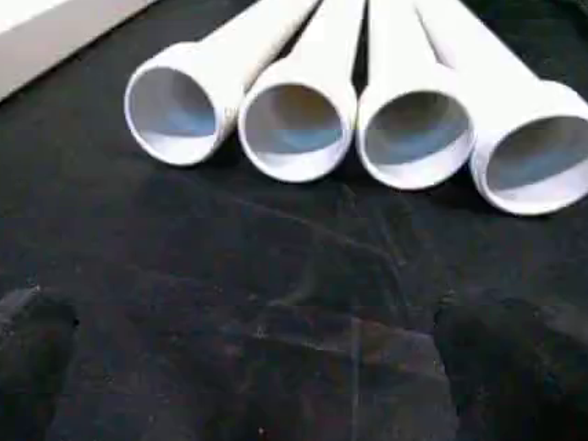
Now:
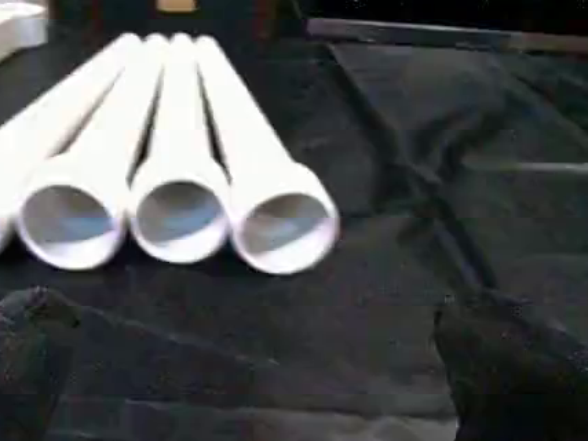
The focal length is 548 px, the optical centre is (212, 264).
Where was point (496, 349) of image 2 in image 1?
on the gripper
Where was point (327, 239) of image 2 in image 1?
out of view
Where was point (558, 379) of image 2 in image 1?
on the gripper
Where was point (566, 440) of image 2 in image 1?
on the gripper
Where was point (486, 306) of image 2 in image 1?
on the gripper
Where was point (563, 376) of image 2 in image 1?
on the gripper
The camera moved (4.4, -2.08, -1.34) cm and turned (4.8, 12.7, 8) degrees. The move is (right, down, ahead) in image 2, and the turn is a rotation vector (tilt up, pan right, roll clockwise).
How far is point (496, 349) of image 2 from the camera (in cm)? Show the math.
Same point in image 1: it moves with the camera, so can't triangulate
Depth by eye ~ 8.1 cm
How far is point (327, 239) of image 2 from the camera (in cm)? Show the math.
Same point in image 1: out of view, so can't triangulate
Depth by eye ~ 27.7 cm
